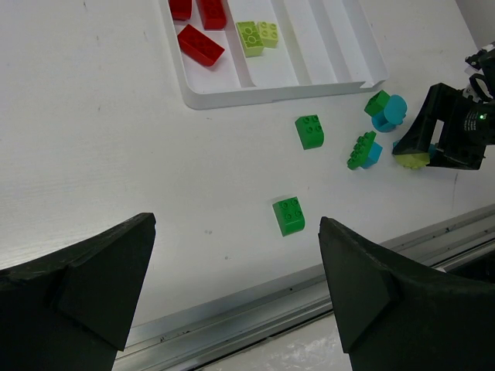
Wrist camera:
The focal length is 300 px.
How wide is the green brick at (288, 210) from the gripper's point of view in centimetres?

It's about 3.4cm across.

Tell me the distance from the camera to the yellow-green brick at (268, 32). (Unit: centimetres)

I'd estimate 47.4cm.

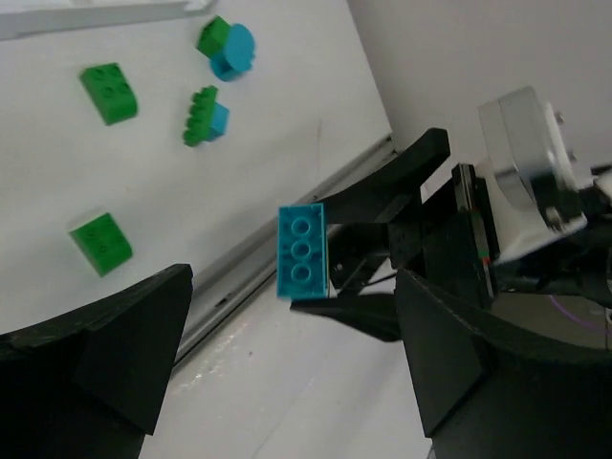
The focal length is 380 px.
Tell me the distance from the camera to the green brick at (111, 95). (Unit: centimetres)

I'd estimate 33.4cm.

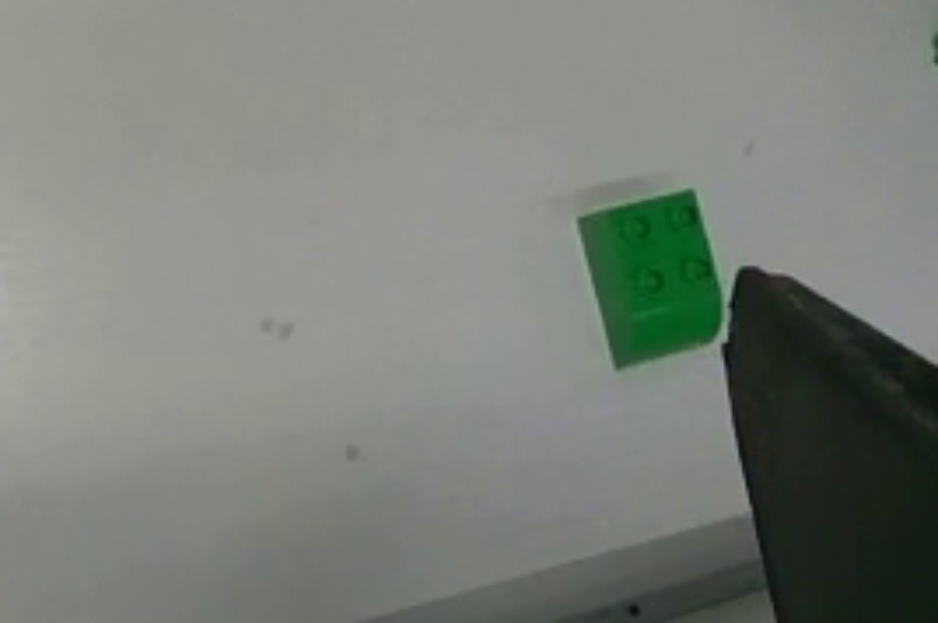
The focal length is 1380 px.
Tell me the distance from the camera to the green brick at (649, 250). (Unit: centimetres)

I'd estimate 40.6cm.

